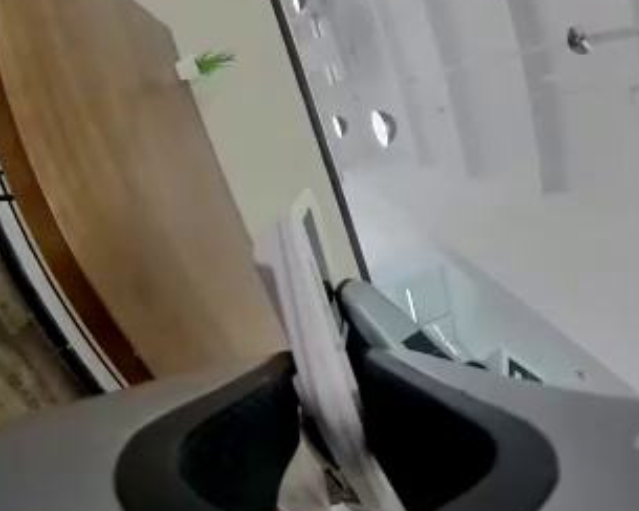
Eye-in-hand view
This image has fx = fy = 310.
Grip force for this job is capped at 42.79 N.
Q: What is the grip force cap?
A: 42.79 N
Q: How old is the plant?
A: The photo can't show how old the plant is.
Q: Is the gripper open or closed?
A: It is mostly closed, with something whitish between its fingers.
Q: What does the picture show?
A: A tilted indoor view shows a gripper with something thin and whitish between its fingers, near a brown wooden surface and a small green plant.
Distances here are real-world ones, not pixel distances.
Q: Measure point 99,323 to point 49,166, straight line.
A: Just about 129 millimetres.
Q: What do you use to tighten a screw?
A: A screwdriver
